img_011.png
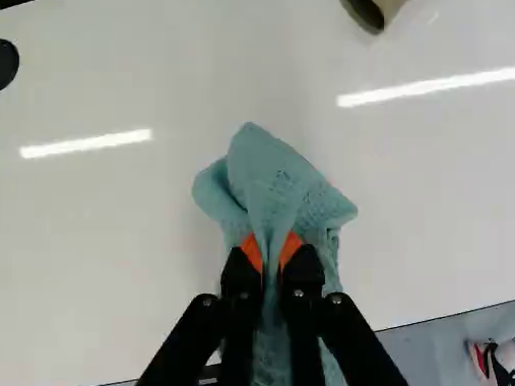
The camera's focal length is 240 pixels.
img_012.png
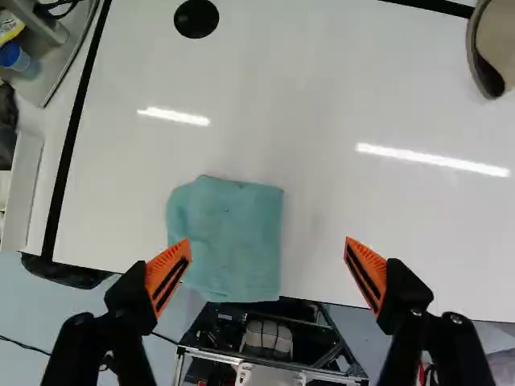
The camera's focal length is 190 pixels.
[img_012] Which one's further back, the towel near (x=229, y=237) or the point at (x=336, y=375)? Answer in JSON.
{"result": "point at (x=336, y=375)"}

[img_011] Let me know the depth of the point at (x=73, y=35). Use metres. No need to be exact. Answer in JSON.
{"result_m": 0.38}

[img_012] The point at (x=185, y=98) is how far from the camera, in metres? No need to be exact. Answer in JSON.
{"result_m": 0.35}

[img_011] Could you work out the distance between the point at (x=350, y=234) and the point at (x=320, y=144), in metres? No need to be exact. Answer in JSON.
{"result_m": 0.14}

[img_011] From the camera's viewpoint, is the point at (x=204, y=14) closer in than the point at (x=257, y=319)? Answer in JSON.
{"result": false}

